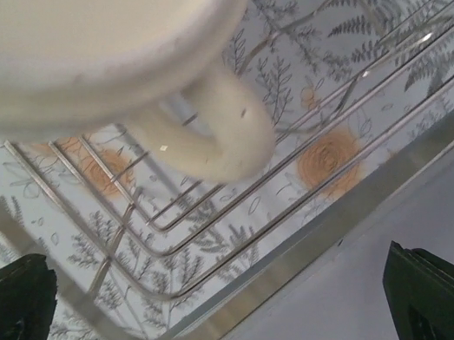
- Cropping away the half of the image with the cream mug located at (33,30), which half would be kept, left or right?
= right
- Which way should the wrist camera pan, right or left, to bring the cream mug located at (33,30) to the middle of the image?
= left
